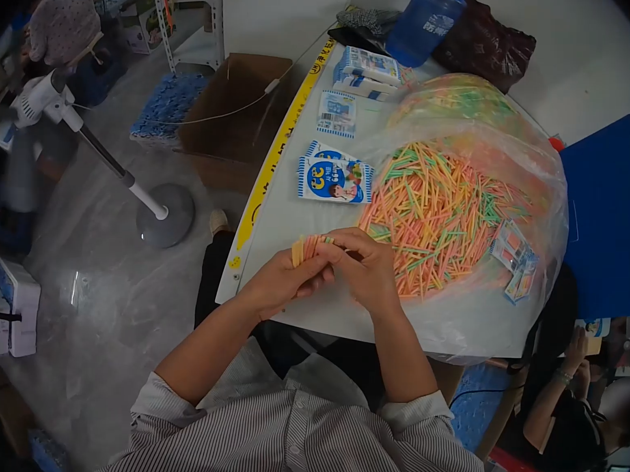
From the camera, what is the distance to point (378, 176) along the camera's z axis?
0.363m

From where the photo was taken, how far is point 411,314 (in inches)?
13.40

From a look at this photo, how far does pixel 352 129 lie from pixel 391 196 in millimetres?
137

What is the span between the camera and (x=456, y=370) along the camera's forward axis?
67.0 centimetres

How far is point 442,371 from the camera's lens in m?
0.679

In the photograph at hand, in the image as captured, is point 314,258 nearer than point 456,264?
Yes

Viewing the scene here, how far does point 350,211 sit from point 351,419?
11.47 inches

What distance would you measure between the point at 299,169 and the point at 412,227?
19.1 cm

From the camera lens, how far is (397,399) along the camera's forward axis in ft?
0.923

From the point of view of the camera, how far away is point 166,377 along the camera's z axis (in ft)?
0.734

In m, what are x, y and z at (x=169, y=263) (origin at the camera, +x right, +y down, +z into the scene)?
(-0.590, 0.105, 0.878)

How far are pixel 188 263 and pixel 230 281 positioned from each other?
719 millimetres

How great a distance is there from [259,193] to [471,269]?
0.369m

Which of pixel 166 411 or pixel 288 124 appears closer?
pixel 166 411

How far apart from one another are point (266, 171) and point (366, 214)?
0.156m

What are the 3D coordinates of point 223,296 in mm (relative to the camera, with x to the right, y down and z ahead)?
(-116, 76, 294)

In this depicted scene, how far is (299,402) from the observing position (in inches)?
11.36

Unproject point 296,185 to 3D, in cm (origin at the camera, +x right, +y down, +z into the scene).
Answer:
(-2.6, -7.1, 34.4)

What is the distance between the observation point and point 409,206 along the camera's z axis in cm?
37.2

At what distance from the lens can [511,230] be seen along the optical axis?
421 mm
